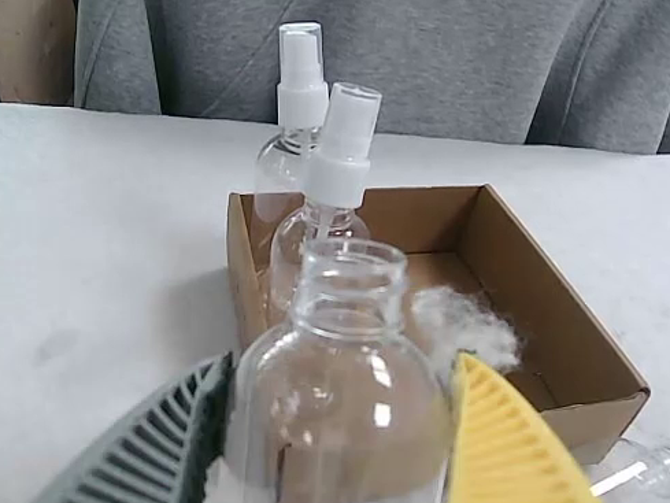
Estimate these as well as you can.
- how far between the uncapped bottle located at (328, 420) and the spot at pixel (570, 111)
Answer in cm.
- 50 cm
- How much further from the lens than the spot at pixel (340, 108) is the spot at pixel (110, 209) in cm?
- 18 cm
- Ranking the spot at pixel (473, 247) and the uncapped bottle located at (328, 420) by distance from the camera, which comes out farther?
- The spot at pixel (473, 247)
